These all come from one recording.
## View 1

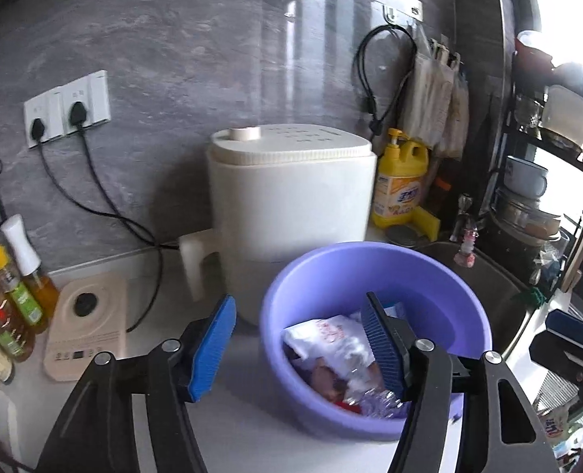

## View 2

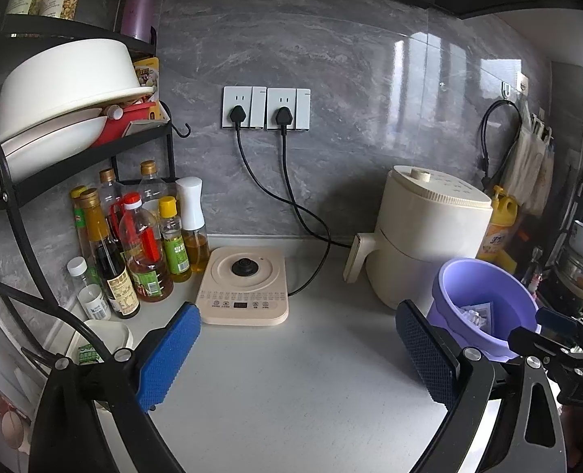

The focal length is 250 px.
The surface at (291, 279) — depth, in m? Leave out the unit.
0.534

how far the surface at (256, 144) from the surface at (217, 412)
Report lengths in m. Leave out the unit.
0.483

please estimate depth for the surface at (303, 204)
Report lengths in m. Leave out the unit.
0.560

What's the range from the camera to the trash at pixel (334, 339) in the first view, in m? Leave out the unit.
0.228

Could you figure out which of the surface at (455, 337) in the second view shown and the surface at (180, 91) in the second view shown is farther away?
surface at (180, 91) in the second view shown

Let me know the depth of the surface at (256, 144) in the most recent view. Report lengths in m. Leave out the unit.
0.484

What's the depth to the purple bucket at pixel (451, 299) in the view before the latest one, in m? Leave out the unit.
0.204

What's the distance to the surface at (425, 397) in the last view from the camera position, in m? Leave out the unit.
0.288

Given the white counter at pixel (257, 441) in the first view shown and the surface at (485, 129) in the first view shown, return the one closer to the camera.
white counter at pixel (257, 441) in the first view shown

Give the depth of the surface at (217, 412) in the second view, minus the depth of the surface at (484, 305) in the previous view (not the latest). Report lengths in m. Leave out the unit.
-0.210

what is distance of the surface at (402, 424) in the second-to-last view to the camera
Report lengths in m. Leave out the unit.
0.101

